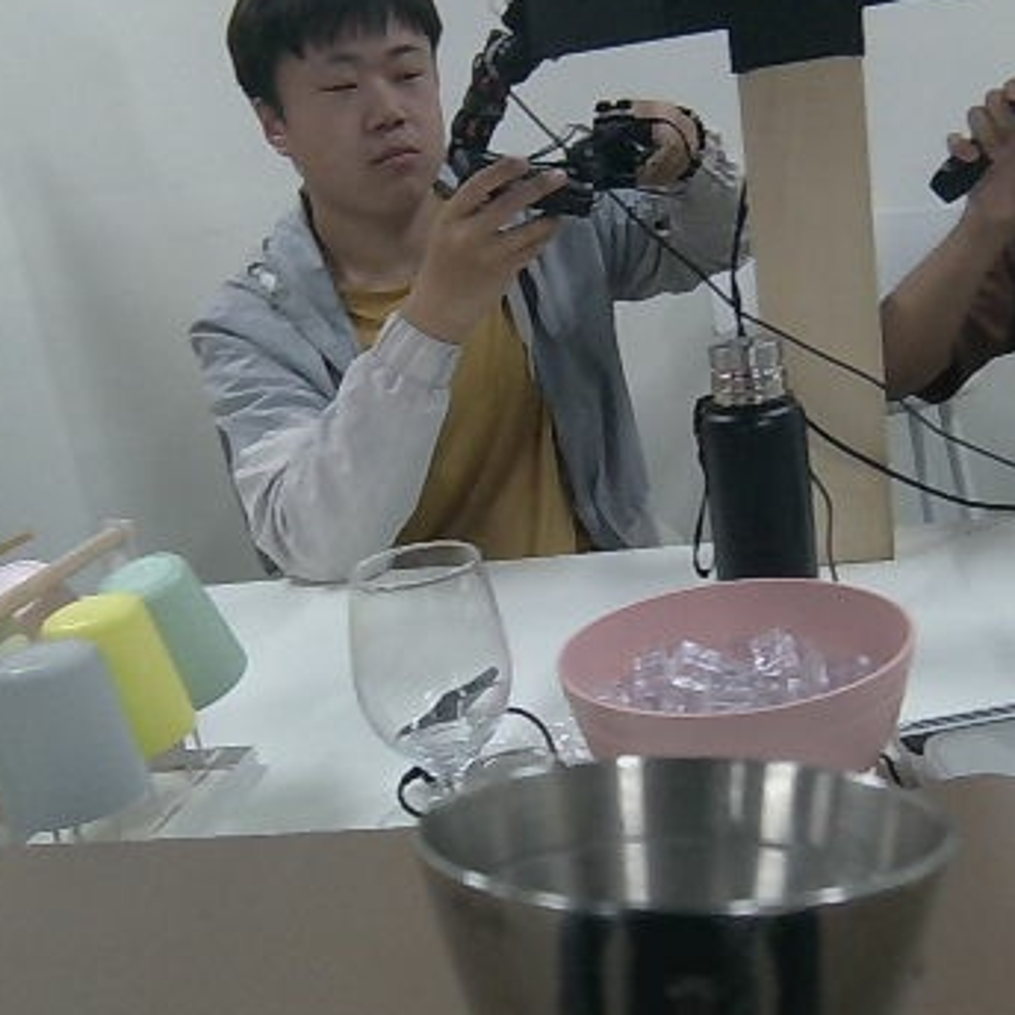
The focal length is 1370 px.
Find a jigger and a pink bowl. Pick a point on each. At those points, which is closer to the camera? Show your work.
Jigger: pixel (683, 933), depth ≈ 14.4 cm
Pink bowl: pixel (842, 727), depth ≈ 67.8 cm
Comparison: 14.4 < 67.8
Answer: jigger
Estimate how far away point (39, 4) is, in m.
2.361
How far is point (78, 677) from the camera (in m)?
0.689
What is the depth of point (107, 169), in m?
2.434
